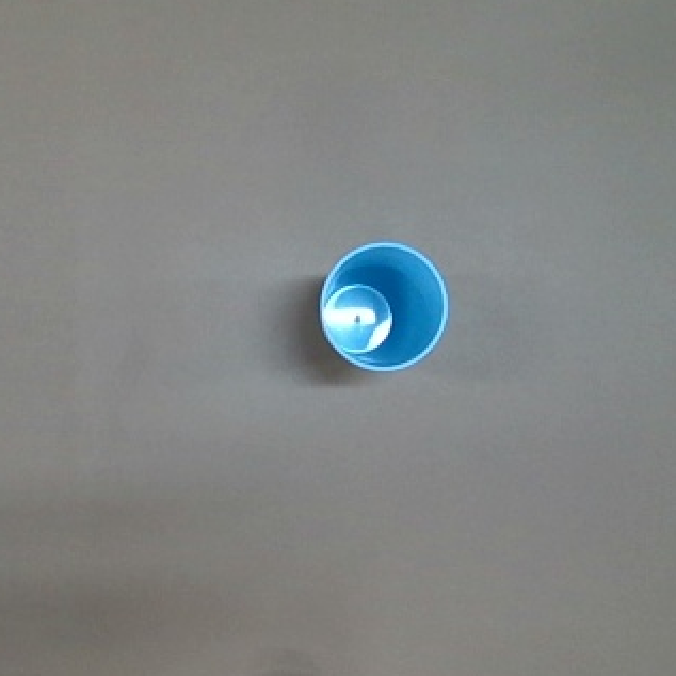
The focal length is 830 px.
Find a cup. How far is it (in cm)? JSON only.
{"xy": [384, 297], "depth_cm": 63.2}
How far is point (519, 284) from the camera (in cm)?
63.6
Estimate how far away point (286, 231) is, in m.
0.63
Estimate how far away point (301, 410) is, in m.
0.65
